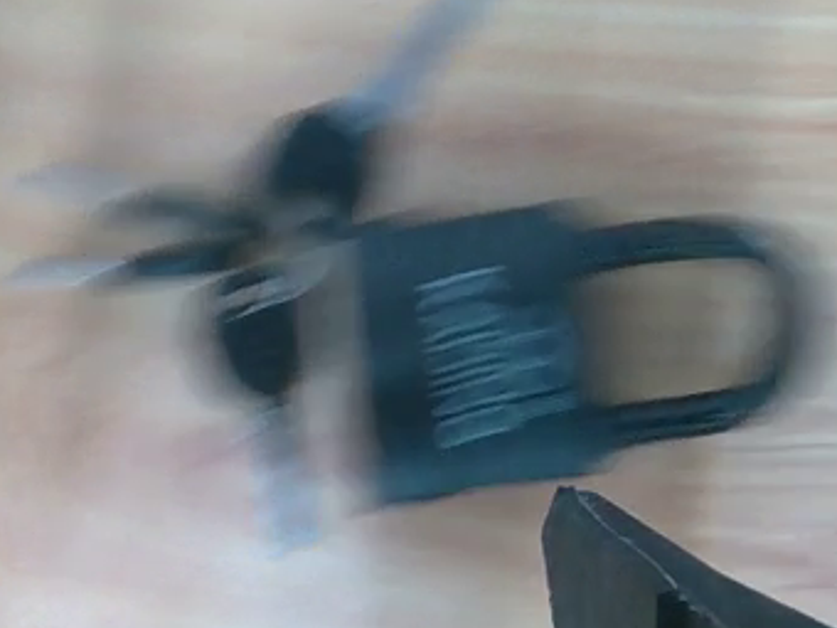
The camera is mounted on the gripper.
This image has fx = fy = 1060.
Does the padlock measure wider than 3cm across? Write 1 for yes and 0 for no. 1
How big is the padlock along its longest side (cm)? 8.4cm
In this picture, how far from the camera is the padlock (cm)? 19.6cm
How much distance separates the camera from the black curved shackle at x=675, y=240 (cm)? 19.9cm
How much is the distance from the black curved shackle at x=675, y=240 to the padlock at x=481, y=358 (cm)? 4.4cm
